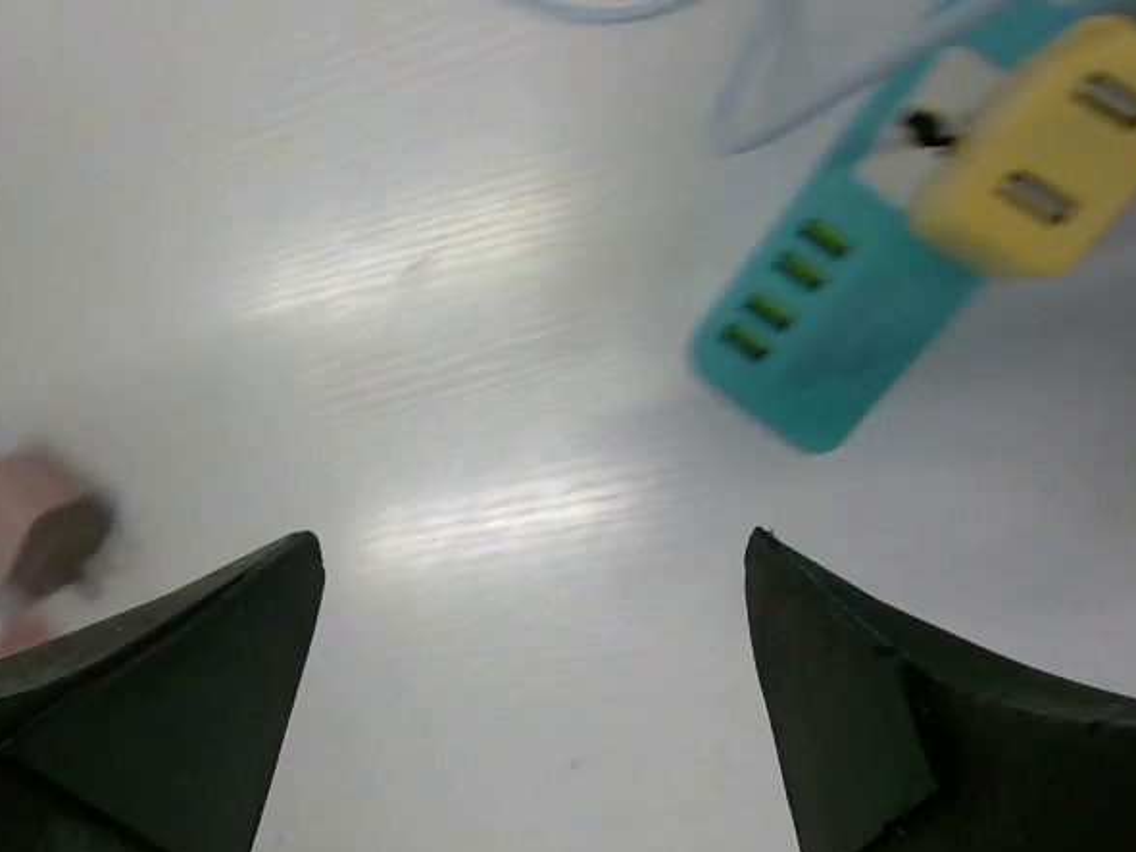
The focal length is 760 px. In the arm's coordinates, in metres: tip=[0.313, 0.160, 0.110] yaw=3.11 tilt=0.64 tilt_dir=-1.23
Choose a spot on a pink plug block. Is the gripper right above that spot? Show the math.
Pink plug block: pixel (29, 520)
Spot straight below the gripper: (622, 431)
Error right in the image ≈ -0.213 m
Error up in the image ≈ -0.041 m
Image right, in the arm's axes = (cos(yaw), sin(yaw)) = (cos(3.11), sin(3.11)) = (-1.000, 0.032)
Image up, in the arm's axes = (-sin(yaw), cos(yaw)) = (-0.032, -1.000)
Move = error right * image right + error up * image up = -0.213 * (-1.000, 0.032) + (-0.041) * (-0.032, -1.000) = (0.214, 0.034) m
New position = tip + move = (0.313, 0.160) + (0.214, 0.034) = (0.527, 0.194) m
Distance to move = sqrt(0.214^2 + 0.034^2) = 0.217 m
Lined up (within 0.02 m)? 0.217 >= 0.02, so no
